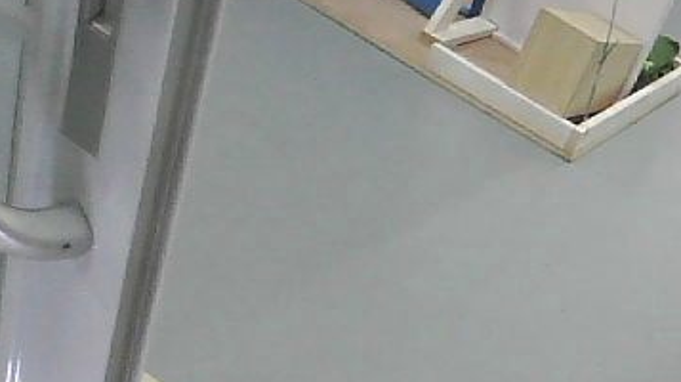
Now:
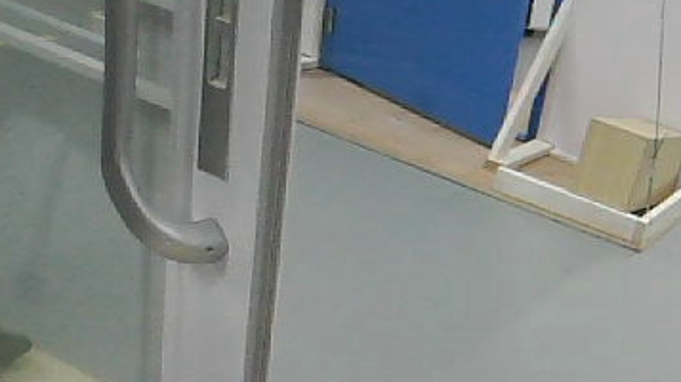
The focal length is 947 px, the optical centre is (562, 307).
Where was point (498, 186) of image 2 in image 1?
[431, 64]
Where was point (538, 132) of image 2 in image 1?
[483, 10]
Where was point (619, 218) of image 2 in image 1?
[554, 123]
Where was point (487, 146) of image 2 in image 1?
[425, 15]
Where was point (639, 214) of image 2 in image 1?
[576, 122]
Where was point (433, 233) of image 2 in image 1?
[351, 108]
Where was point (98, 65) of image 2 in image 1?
out of view
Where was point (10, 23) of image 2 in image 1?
out of view
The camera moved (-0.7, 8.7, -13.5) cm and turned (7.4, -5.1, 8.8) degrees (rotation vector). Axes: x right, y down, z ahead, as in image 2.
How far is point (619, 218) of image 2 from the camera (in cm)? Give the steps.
Same point in image 1: (554, 123)
Lens distortion: small
Without the rotation = (554, 123) rotated by (-7.4, 5.1, -8.8) degrees = (619, 244)
Parallax in y = 244 - 218 = 26 px
Pixels from centre = 244 - 307 = -63 px
Depth = (focal length · move down - pixels from centre · move ahead) / parallax = (947 · 8.7 - (-63) · (-13.5)) / 26 = (8238.9 - 850.5) / 26 = 7388.4 / 26 = 284.2 cm
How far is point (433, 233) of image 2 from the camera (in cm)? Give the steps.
Same point in image 1: (351, 108)
Lens distortion: small
Without the rotation = (351, 108) rotated by (-7.4, 5.1, -8.8) degrees = (423, 262)
Parallax in y = 262 - 233 = 29 px
Pixels from centre = 262 - 307 = -45 px
Depth = (focal length · move down - pixels from centre · move ahead) / parallax = (947 · 8.7 - (-45) · (-13.5)) / 29 = (8238.9 - 607.5) / 29 = 7631.4 / 29 = 263.2 cm
